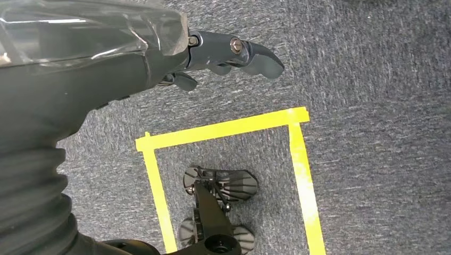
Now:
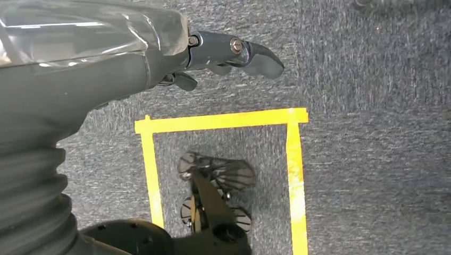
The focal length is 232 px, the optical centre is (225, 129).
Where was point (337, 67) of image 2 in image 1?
[333, 61]
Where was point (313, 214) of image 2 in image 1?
[327, 215]
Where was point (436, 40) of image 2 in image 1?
[432, 21]
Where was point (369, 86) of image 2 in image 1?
[368, 77]
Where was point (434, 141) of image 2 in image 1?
[444, 126]
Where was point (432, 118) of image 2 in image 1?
[438, 102]
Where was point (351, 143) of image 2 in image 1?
[357, 137]
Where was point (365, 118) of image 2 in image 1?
[367, 110]
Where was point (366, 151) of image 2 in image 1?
[374, 143]
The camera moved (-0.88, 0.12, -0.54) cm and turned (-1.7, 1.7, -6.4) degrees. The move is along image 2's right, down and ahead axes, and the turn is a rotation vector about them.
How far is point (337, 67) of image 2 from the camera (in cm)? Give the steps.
In image 1: (333, 61)
Lens distortion: small
Without the rotation = (333, 61) rotated by (1.7, -1.7, 6.4) degrees = (333, 67)
Shift in x = 333 - 337 = -4 px, too small to triangulate
Depth ≈ 27.4 cm
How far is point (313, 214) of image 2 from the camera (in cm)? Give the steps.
In image 1: (327, 215)
Lens distortion: small
Without the rotation = (327, 215) rotated by (1.7, -1.7, 6.4) degrees = (308, 216)
Shift in x = 308 - 313 = -5 px, too small to triangulate
Depth ≈ 30.3 cm
